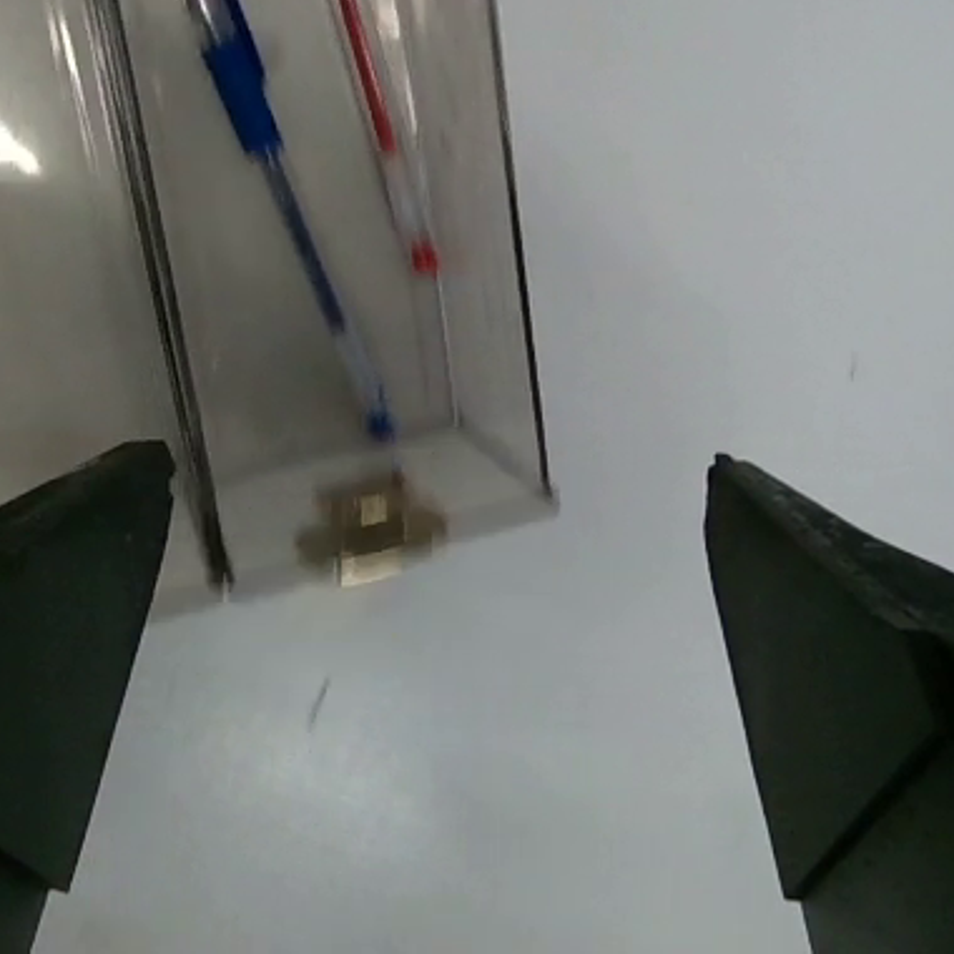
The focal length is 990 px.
Query: Is the thin blue pen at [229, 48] sitting left or right of the fingertips?
Result: left
Query: Forward distance along the gripper's axis, fingertips to the thin blue pen, in inches?
Result: 5.0
